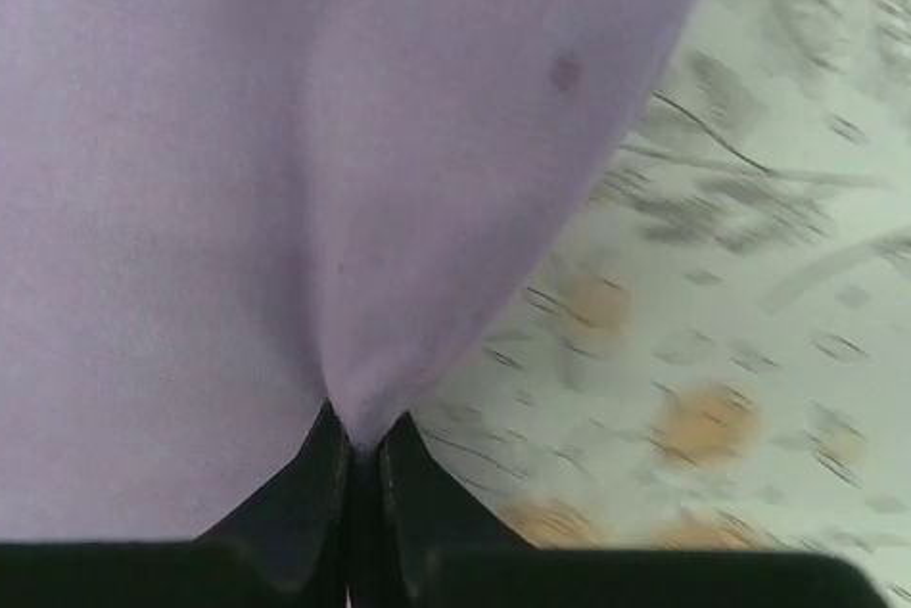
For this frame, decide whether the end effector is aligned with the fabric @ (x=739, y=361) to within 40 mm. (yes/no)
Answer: no
